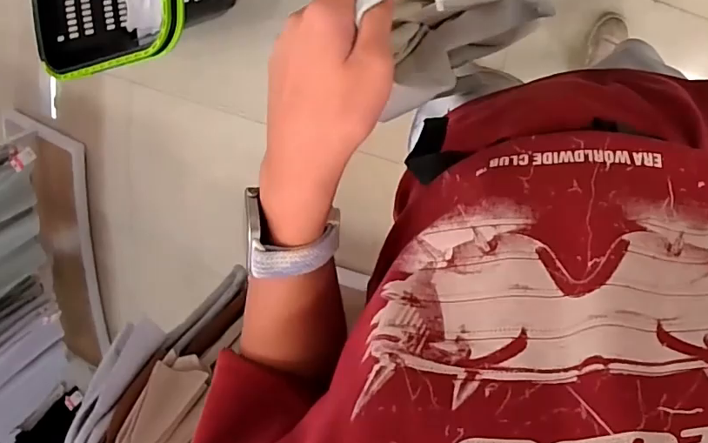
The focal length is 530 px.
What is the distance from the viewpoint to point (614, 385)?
194mm

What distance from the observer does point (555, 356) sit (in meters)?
0.221

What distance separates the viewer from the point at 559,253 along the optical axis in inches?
10.07

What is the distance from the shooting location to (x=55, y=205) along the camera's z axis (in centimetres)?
218.3

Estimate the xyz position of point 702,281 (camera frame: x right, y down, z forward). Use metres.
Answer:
(0.171, 0.035, 0.225)

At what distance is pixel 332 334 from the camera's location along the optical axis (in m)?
0.379

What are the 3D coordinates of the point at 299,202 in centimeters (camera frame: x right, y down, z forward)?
(-3.1, -1.0, 29.7)

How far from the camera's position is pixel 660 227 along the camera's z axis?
0.829ft

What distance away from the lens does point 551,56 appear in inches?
48.94

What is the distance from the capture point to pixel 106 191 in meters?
2.039

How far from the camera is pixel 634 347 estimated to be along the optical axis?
8.05 inches
